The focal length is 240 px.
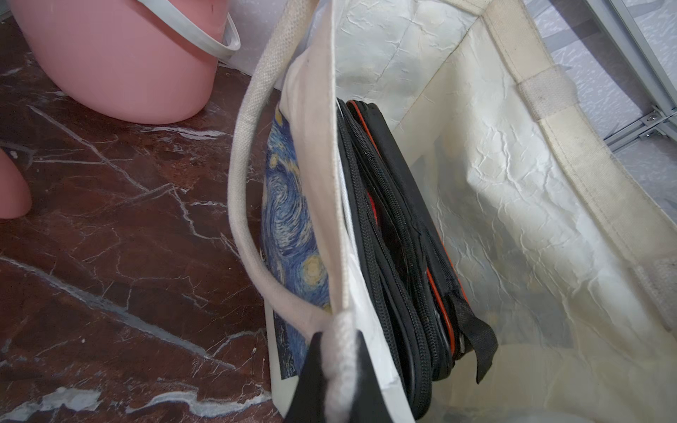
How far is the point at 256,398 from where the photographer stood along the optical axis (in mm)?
219

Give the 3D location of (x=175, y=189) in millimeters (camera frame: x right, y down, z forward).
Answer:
(-191, -23, 279)

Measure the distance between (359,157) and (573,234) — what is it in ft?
0.567

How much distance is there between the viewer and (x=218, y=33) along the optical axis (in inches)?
10.17

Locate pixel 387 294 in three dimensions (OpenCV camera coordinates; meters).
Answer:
(0.030, 0.047, 0.141)

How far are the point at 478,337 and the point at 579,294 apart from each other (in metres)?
0.088

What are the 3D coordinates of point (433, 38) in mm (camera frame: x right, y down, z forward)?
(93, -154, 228)

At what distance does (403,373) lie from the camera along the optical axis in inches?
5.11

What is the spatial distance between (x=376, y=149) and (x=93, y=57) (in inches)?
10.67

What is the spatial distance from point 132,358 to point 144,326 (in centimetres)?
2.3

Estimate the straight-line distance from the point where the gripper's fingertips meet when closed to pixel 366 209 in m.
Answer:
0.088

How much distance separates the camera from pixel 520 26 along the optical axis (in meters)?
0.206

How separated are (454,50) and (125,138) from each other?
380mm

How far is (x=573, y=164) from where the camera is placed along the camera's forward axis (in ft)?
0.600

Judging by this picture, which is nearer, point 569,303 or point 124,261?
point 569,303

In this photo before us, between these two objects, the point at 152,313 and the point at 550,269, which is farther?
the point at 152,313

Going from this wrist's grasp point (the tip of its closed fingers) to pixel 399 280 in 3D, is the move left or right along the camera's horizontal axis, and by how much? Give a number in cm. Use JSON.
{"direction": "right", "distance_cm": 3.9}

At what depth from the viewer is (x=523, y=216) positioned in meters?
0.204

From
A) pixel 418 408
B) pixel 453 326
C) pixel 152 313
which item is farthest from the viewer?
pixel 152 313

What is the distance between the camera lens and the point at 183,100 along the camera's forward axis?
291 mm

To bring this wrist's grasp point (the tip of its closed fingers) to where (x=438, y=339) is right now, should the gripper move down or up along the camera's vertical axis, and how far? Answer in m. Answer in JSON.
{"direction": "down", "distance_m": 0.024}

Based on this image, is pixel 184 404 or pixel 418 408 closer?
pixel 418 408

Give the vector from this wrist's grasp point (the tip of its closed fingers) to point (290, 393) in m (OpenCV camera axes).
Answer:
(-0.042, 0.105, 0.118)

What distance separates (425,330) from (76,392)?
0.824 ft

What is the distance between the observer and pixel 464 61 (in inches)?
9.38

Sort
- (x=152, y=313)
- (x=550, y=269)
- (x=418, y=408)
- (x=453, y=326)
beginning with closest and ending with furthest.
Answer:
(x=418, y=408) < (x=453, y=326) < (x=550, y=269) < (x=152, y=313)

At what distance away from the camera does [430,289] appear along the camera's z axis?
16.8cm
